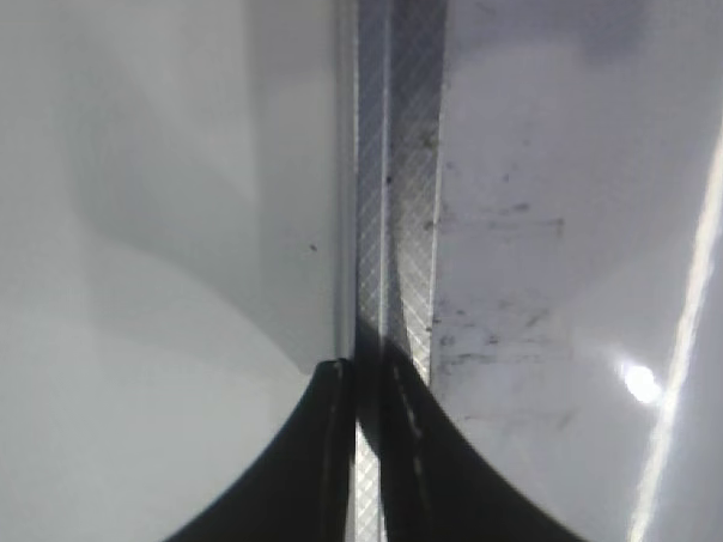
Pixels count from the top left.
Work out which of pixel [544, 448] and pixel [392, 245] is closer to the camera.
Answer: Pixel [392, 245].
For this image, determine the depth of the rail seen at [395, 198]. (Unit: cm)
Answer: 10.8 cm.
How far from the camera would you say pixel [456, 314] is in cm?
Answer: 12.0 cm.
Is pixel [131, 244] less than 7 cm out from the lens? Answer yes or no.
Answer: No.
If I'm looking through this camera, how far away is pixel [691, 286] in cm?
Answer: 12.8 cm.
Determine whether pixel [317, 310] is located at a distance greater than 17 cm from the camera. Answer yes or no.
Answer: No.
depth of pixel [426, 343]
(Unit: cm)
Answer: 12.2 cm.
